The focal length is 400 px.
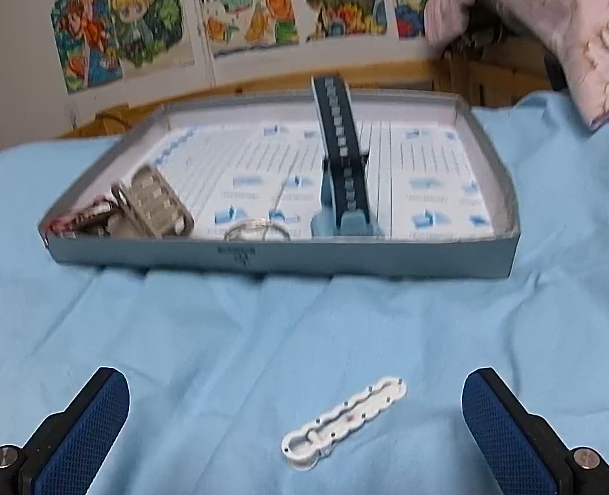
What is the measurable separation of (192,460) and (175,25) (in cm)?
121.6

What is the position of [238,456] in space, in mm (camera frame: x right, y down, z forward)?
(-25, 81, 138)

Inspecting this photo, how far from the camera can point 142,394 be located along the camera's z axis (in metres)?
0.165

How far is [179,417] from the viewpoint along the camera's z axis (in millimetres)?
161

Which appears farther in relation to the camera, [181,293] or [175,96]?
[175,96]

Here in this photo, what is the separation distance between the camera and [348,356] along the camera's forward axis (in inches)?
6.86

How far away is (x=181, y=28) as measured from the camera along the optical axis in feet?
3.383

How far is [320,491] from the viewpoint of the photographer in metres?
0.118

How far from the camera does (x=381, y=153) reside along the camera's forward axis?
0.348 meters

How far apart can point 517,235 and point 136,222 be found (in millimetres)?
243

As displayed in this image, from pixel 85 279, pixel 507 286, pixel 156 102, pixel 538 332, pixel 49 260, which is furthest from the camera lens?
pixel 156 102

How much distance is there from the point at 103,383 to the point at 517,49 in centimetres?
84.2

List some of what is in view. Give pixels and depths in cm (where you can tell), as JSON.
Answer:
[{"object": "blue strap", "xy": [341, 159], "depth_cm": 20.8}, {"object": "silver watch band", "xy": [156, 209]}, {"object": "shallow grey tray", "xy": [283, 254], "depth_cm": 22.8}, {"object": "thin ring", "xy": [256, 230]}, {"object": "white link bracelet", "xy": [343, 421]}]

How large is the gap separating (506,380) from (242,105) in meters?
0.401

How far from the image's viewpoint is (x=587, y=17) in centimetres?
26.5

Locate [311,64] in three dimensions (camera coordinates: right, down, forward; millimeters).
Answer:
(22, -527, 1065)

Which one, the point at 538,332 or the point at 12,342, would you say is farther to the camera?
the point at 12,342

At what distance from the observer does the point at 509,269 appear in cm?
20.4
